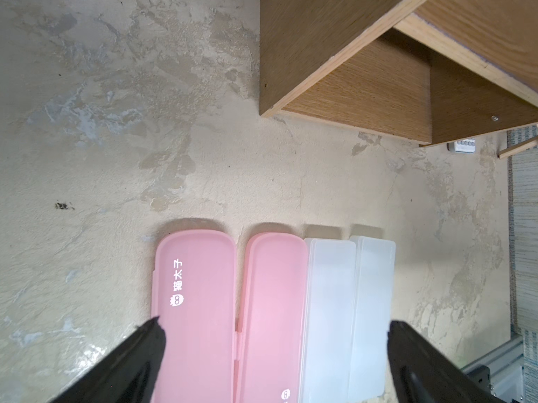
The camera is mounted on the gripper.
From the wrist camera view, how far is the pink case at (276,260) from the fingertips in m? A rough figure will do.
~0.17 meters
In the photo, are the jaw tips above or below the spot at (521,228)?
below
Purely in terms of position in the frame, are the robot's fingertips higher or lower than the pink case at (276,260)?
lower
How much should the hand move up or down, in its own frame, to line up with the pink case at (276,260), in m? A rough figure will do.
0.09 meters down
